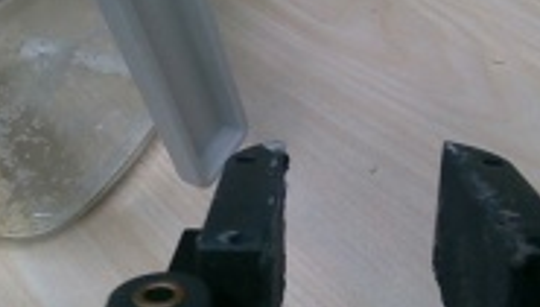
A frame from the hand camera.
Which of the surface at 74,290 or the surface at 322,24 is the shorter distance from the camera? Reply in plain English. -> That would be the surface at 74,290.
Which of the surface at 153,144 or the surface at 51,92 is the shorter distance from the camera? Reply in plain English. -> That would be the surface at 51,92.
Which of the surface at 83,197 or the surface at 418,45 is the shorter distance from the camera? Reply in plain English. -> That would be the surface at 83,197.
How much distance separates the camera from the surface at 413,89 (mm)? Reply in plain English. -> Close to 194 mm.
